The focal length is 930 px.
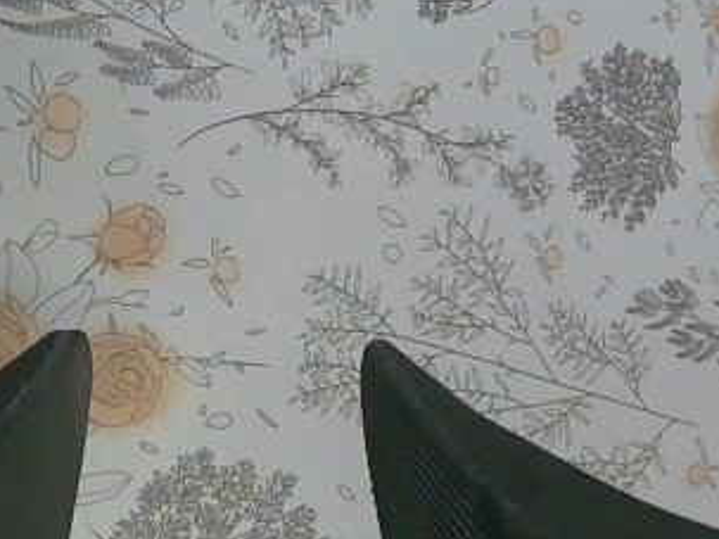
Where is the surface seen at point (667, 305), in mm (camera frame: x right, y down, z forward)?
(109, 12, 352)

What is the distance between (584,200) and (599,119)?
0.092 feet

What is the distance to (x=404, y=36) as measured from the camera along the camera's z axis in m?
0.290

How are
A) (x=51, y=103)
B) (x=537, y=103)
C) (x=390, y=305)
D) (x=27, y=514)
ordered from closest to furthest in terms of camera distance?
(x=27, y=514) < (x=51, y=103) < (x=390, y=305) < (x=537, y=103)

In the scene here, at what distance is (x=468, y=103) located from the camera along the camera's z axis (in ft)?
0.995

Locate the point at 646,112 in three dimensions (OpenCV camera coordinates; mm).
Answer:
(99, -55, 340)

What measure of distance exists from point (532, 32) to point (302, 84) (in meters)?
0.086

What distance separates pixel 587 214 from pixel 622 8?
72 mm

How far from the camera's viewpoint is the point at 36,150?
23.7 centimetres

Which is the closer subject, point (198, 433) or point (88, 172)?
point (88, 172)

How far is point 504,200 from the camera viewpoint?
31.3 centimetres

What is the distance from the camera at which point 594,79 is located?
1.074 ft

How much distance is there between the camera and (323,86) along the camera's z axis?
27.7 centimetres

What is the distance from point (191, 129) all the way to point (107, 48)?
3.2 cm

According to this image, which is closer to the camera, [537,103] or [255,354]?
[255,354]

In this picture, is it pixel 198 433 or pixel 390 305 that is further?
pixel 390 305

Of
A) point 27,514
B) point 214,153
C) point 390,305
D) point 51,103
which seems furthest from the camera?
point 390,305

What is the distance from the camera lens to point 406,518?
113 mm

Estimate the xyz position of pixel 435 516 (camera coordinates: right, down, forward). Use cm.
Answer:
(0.7, 2.5, 9.8)

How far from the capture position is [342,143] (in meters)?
0.282

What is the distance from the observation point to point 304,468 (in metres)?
0.284

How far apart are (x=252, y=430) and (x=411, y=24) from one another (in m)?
0.133

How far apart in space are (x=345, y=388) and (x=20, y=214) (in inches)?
4.39
